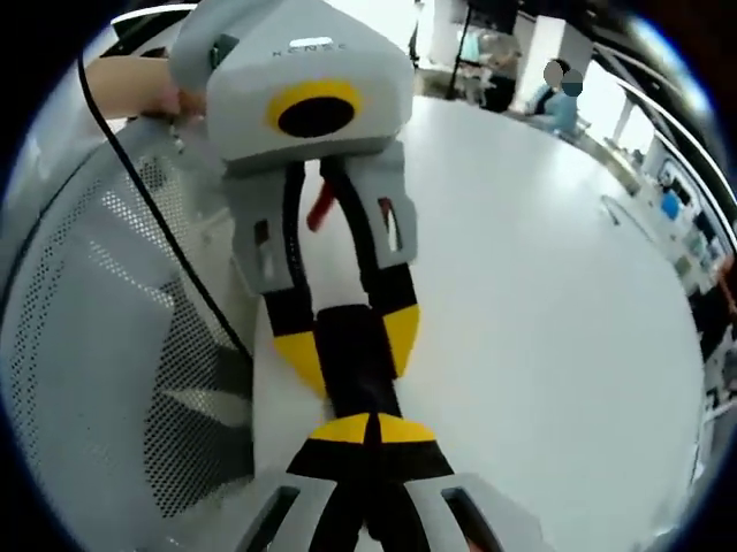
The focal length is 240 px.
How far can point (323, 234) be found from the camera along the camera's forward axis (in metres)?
0.199

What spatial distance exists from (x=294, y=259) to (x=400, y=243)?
0.166 feet

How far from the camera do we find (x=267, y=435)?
4.71 inches

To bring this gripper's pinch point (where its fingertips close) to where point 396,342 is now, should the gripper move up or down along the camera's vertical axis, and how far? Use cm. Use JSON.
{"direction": "up", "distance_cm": 3.1}

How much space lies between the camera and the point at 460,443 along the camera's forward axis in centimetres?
12.6

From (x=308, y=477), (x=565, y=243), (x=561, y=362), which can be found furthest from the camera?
(x=565, y=243)

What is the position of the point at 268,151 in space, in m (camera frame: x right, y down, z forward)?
(-0.037, -0.053, 0.071)

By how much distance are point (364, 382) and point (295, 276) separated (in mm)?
66

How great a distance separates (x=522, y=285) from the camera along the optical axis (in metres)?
0.189

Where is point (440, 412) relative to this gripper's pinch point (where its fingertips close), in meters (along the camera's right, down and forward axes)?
(0.032, 0.018, 0.008)

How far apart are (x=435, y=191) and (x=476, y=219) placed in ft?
0.178

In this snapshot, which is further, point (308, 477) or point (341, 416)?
point (341, 416)

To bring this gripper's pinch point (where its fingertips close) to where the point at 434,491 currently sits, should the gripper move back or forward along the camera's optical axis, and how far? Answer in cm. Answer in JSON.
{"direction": "back", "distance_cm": 8.2}

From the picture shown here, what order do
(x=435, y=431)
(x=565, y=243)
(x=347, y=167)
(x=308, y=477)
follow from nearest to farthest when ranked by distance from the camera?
(x=308, y=477), (x=347, y=167), (x=435, y=431), (x=565, y=243)

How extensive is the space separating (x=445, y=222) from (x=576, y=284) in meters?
0.167

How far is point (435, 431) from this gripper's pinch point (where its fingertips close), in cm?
4.1

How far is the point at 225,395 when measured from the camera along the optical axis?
0.452 ft

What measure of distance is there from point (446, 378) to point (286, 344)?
10.2 cm

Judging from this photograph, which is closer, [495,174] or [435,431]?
[435,431]

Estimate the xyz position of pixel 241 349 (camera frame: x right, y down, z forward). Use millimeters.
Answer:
(-84, 34, 138)

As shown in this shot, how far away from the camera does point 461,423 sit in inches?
5.22

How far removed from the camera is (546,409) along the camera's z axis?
135 mm

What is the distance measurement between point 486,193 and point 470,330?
186 mm

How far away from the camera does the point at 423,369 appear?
14.9 centimetres

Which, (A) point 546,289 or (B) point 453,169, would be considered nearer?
(A) point 546,289

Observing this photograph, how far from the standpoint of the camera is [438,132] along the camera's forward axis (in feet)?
1.111

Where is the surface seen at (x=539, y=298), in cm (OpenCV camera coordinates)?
(15.3, 0.3, 18.3)
